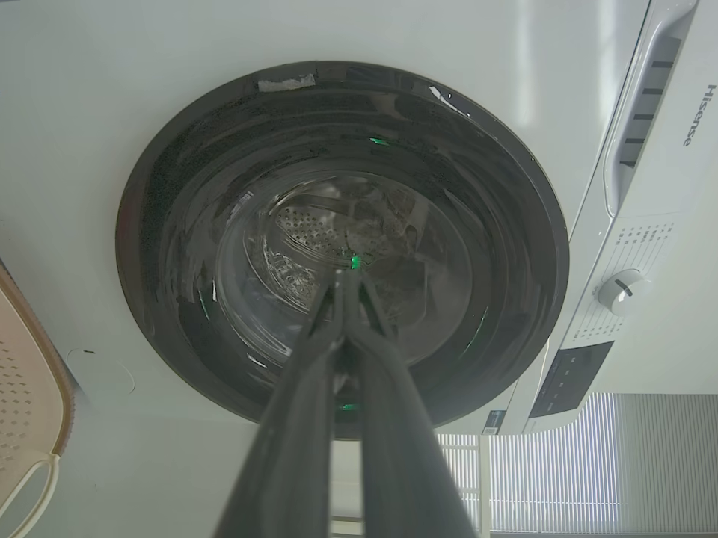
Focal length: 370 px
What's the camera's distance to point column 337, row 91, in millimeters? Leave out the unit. 303
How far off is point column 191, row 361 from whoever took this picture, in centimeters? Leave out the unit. 47.4
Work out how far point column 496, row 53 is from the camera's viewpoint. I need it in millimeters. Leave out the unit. 310
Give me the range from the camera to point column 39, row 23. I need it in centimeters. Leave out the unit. 31.1
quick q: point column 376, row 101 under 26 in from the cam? Yes.
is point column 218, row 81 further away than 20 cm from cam Yes.
